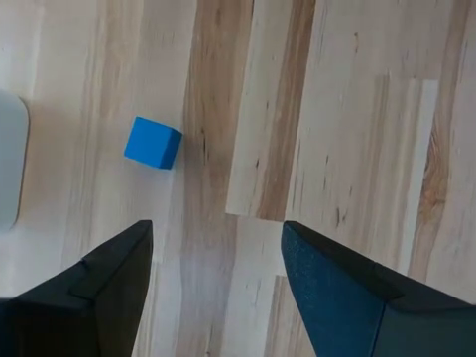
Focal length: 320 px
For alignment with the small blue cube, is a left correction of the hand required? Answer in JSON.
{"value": true}
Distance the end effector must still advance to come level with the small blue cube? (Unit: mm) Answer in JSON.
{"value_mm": 128}
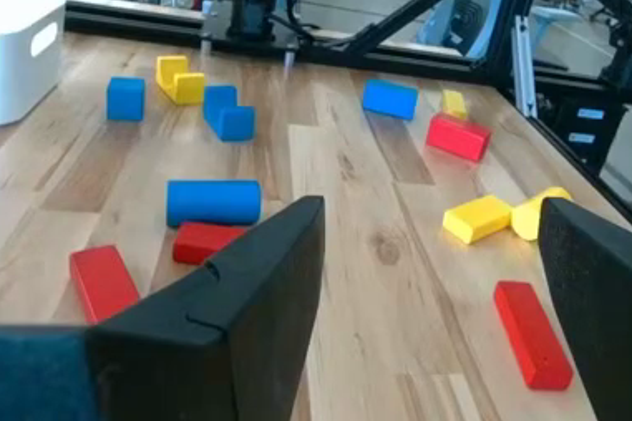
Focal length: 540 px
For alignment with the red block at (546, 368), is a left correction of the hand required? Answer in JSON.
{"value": false}
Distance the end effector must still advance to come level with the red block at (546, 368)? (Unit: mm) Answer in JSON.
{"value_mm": 144}
